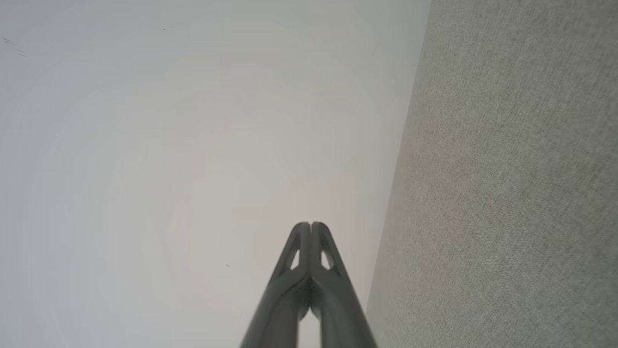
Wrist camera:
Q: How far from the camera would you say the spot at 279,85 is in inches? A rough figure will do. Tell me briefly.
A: Somewhere near 20 inches.
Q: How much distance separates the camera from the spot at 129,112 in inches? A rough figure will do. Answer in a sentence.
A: Its depth is about 20 inches.
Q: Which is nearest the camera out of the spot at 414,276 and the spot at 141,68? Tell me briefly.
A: Looks like the spot at 414,276.
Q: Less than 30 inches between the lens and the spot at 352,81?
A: yes
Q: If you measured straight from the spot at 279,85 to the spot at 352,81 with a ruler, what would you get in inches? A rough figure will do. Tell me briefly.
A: Close to 5 inches.
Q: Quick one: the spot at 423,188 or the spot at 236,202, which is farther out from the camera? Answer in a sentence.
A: The spot at 236,202 lies farther out.
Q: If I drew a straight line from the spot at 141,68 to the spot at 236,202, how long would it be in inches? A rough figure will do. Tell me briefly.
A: Straight line: 11 inches.
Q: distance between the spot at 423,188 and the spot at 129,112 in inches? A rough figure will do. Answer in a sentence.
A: They're about 19 inches apart.
